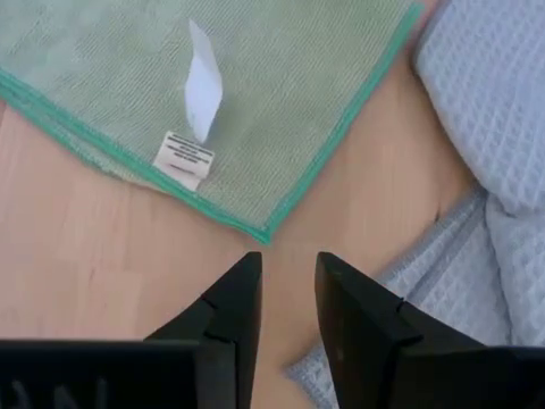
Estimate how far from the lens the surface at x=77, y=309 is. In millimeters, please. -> Its depth is about 172 mm.
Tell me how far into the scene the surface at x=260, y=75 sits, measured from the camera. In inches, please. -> Looks like 8.0 in.
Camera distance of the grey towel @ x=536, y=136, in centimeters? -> Looks like 18.4 cm.
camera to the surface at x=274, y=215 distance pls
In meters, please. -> I'd estimate 0.187 m.
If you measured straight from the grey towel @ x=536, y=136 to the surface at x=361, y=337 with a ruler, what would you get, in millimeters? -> 170 mm
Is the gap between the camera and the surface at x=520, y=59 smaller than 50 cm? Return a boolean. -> True
